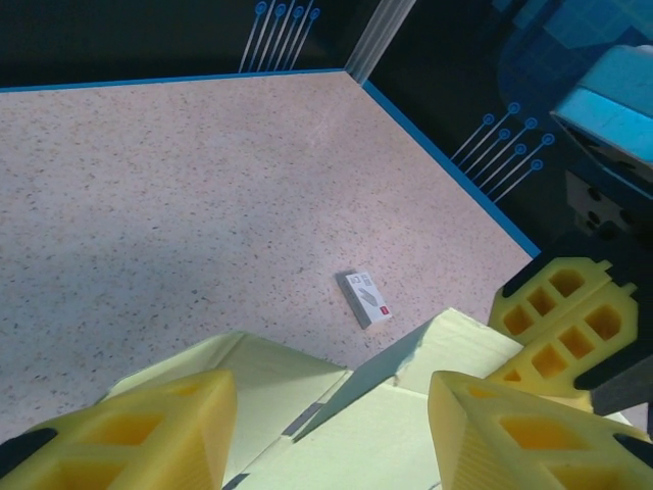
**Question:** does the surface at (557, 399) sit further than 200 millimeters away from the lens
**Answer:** No.

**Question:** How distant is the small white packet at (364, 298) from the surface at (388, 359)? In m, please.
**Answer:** 0.270 meters.

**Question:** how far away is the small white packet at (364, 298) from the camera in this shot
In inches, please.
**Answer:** 15.4 inches.

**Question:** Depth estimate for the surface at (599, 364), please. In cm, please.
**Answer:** 13.1 centimeters.

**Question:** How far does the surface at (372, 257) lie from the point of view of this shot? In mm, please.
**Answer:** 458 millimeters.

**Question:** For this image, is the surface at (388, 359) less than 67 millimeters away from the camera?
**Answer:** No.

